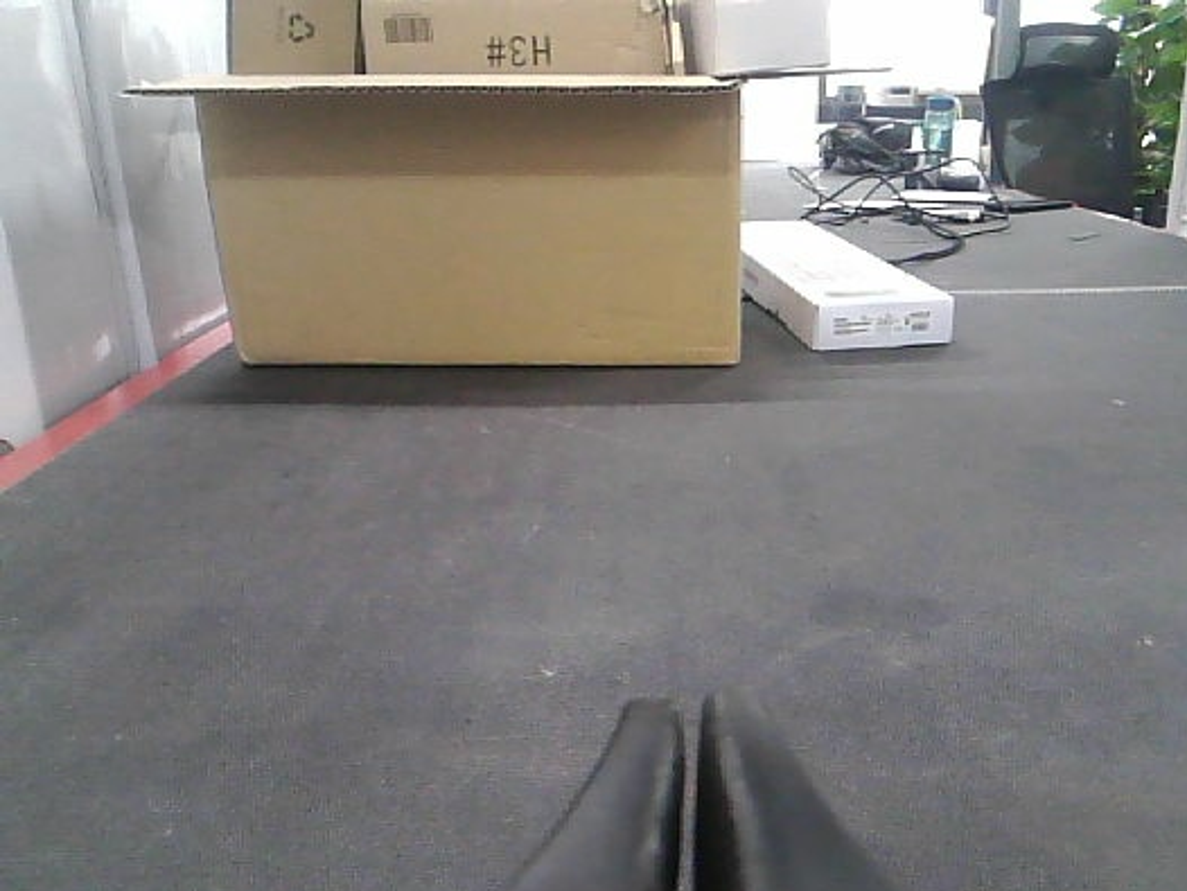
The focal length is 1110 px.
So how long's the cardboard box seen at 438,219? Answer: 44.1 cm
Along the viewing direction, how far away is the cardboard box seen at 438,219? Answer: 94.5 cm
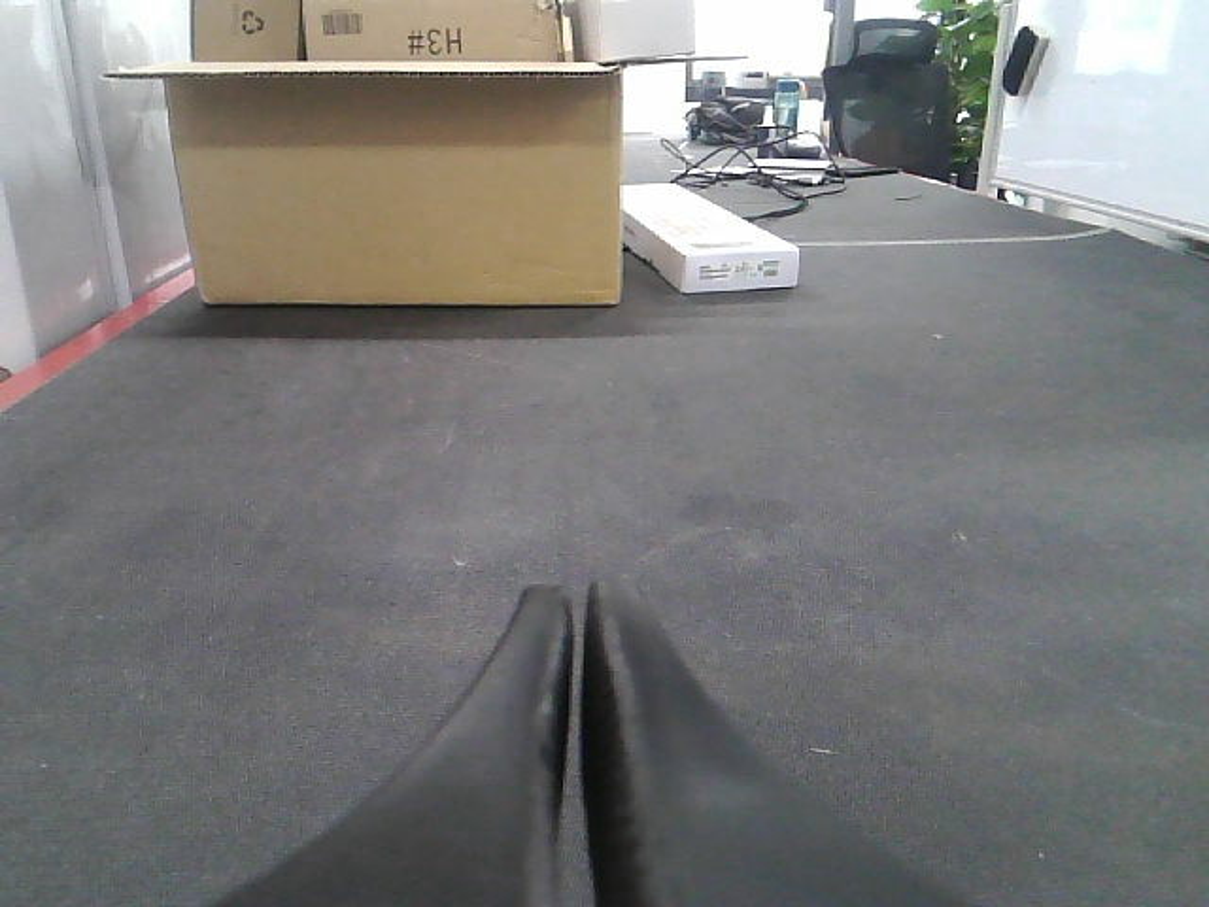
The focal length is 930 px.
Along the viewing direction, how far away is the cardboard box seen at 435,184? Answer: 94.5 cm
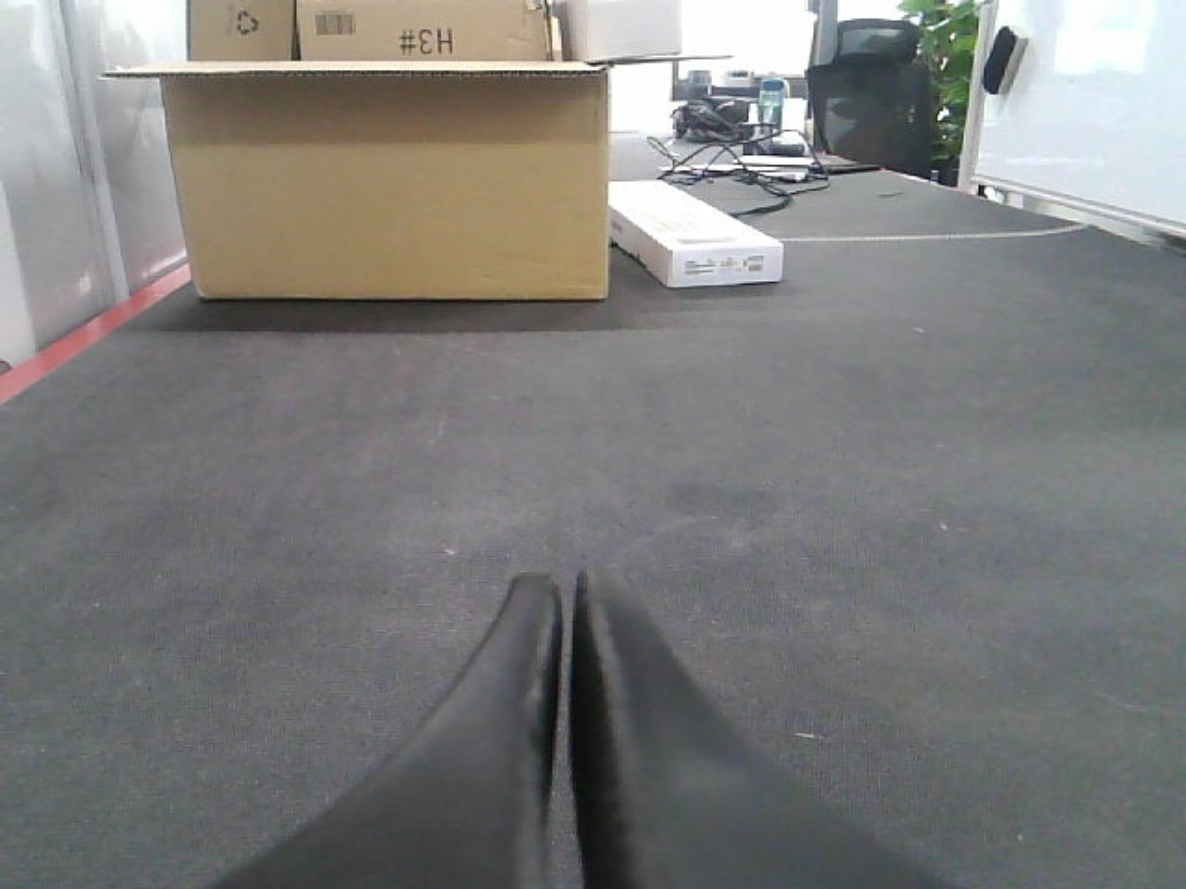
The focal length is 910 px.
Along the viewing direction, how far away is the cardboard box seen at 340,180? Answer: 94.5 cm
